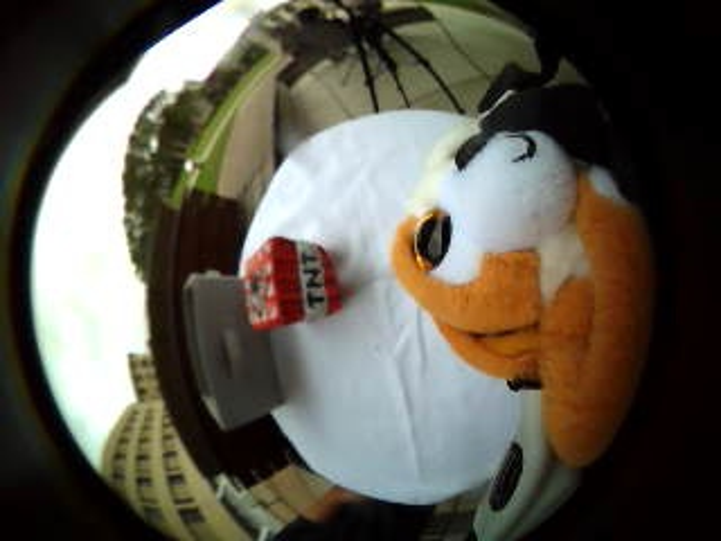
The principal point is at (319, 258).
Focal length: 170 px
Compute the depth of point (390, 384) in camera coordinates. That's 18.8cm.
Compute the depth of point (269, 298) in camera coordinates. That's 22.8cm.
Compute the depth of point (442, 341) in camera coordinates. That's 15.6cm.
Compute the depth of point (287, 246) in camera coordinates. That's 24.6cm.
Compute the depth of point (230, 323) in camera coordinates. That's 32.1cm.
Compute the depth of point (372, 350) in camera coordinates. That's 21.5cm.
